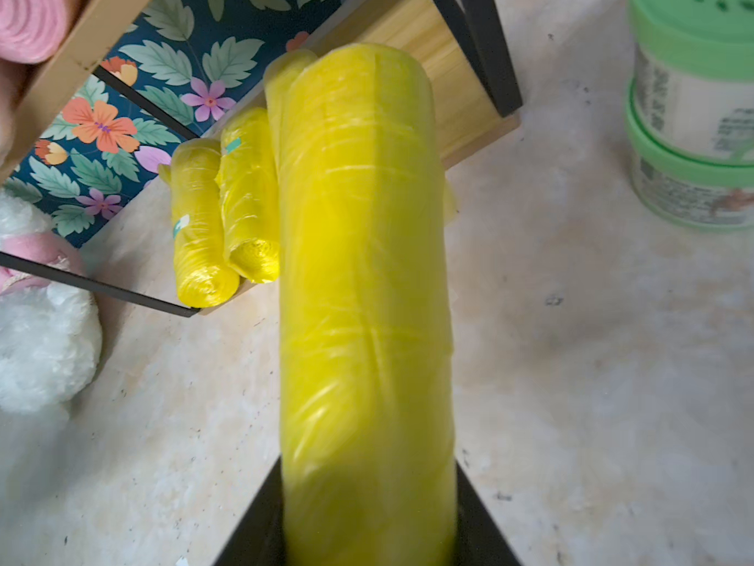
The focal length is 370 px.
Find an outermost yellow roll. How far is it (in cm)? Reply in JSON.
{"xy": [205, 276], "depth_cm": 27.0}
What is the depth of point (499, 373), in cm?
18.2
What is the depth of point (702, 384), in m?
0.141
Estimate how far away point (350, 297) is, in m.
0.074
